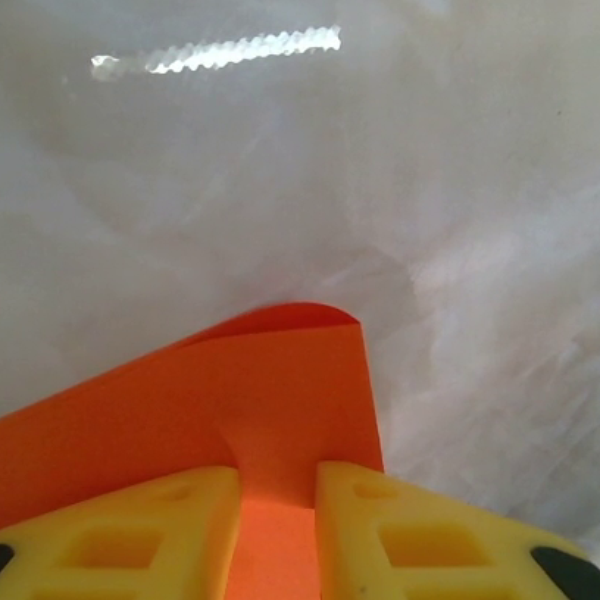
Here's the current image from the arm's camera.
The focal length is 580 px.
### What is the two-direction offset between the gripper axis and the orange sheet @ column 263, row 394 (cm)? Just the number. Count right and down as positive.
-0.1, -1.8

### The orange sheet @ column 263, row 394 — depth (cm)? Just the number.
8.6

